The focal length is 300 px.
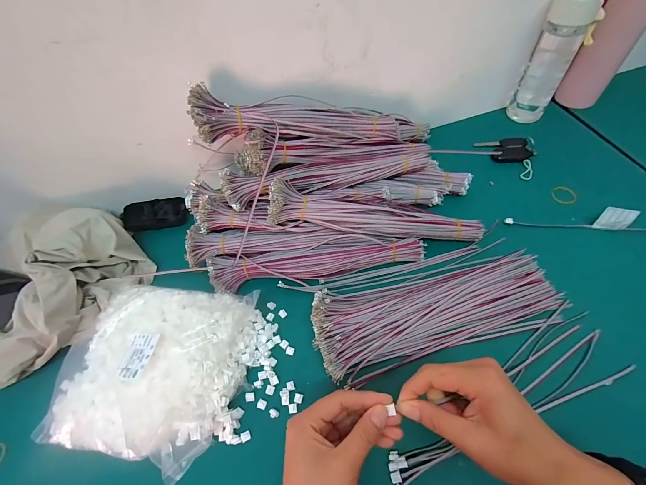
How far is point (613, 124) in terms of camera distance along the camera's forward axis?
80.0cm

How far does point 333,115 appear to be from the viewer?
0.431 m

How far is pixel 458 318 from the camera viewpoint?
365mm

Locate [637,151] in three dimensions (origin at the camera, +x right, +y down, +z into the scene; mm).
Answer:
(805, -233, 778)

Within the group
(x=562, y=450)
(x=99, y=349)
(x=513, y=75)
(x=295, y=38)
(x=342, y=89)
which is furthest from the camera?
(x=513, y=75)

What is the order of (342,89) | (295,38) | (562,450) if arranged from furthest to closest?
(342,89)
(295,38)
(562,450)

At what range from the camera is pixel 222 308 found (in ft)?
1.254

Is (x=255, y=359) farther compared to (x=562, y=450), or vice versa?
(x=255, y=359)

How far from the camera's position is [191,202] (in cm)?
44.0

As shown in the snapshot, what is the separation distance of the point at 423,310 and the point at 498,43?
45.9 centimetres

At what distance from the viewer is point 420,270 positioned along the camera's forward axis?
423mm

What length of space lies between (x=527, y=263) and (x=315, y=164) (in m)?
0.311

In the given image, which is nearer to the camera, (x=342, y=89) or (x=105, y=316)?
(x=105, y=316)

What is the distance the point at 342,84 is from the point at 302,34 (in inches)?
3.48

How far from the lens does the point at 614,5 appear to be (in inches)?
17.79

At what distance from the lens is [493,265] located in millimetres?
401

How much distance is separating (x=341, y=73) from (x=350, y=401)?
425 mm

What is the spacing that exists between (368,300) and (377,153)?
228mm

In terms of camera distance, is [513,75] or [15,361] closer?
[15,361]

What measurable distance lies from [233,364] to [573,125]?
26.00 inches

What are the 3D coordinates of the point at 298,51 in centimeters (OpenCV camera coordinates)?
(-3.4, -25.9, 40.8)

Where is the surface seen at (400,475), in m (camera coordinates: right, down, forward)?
(0.077, 0.229, 0.296)

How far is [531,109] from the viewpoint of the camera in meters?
0.548
